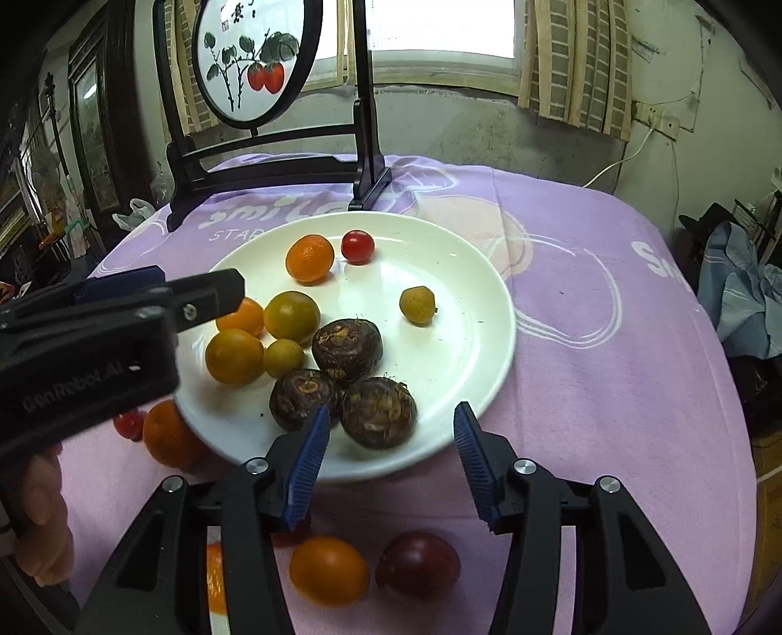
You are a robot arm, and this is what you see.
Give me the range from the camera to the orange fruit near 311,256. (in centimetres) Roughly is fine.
24 centimetres.

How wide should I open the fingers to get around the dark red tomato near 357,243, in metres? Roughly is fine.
0.03 metres.

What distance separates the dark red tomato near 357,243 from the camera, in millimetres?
260 millimetres.

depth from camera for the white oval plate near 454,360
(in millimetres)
200 millimetres.

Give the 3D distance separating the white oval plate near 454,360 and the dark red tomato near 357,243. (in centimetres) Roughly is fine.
14 centimetres.

